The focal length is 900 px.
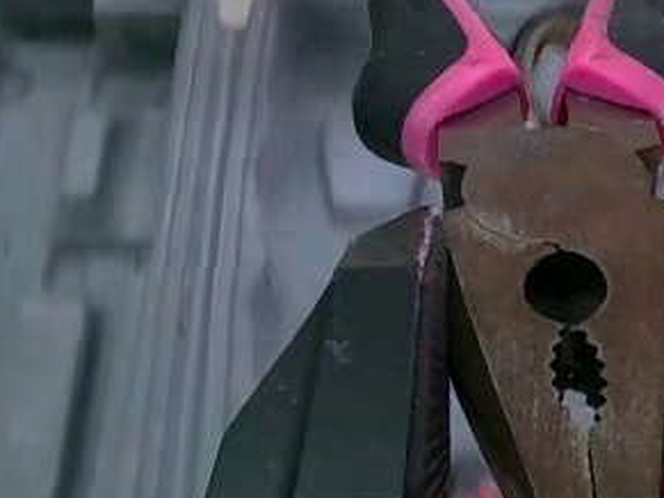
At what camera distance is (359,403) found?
0.068 metres

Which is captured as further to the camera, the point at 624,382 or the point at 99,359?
the point at 99,359

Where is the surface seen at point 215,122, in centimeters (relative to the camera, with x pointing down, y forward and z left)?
(-3.2, 23.3, 2.9)

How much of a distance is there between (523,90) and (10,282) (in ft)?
0.513

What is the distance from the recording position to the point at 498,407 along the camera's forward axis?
82mm

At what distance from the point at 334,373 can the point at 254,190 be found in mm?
158

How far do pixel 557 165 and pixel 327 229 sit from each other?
0.435 ft

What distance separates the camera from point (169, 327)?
207 millimetres

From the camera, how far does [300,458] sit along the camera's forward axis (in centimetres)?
6.6

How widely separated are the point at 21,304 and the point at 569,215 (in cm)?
16.5

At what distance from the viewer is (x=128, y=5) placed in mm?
250

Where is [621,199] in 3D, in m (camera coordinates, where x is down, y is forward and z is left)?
(-0.005, 0.093, -0.031)

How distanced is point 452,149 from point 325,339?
0.127 feet

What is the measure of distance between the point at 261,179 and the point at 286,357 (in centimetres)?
15.6

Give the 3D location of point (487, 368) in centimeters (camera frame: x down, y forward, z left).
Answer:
(1.1, 8.4, -1.5)

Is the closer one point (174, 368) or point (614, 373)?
point (614, 373)

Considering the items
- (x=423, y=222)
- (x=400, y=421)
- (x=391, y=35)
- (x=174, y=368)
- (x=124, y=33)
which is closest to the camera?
(x=400, y=421)

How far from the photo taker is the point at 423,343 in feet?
0.248

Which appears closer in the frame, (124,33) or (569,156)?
(569,156)

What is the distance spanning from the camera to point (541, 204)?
0.309ft

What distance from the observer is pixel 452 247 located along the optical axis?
9.2 cm

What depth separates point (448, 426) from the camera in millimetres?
88

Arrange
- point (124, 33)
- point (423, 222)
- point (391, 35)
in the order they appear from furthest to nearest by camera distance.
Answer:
point (124, 33) → point (391, 35) → point (423, 222)
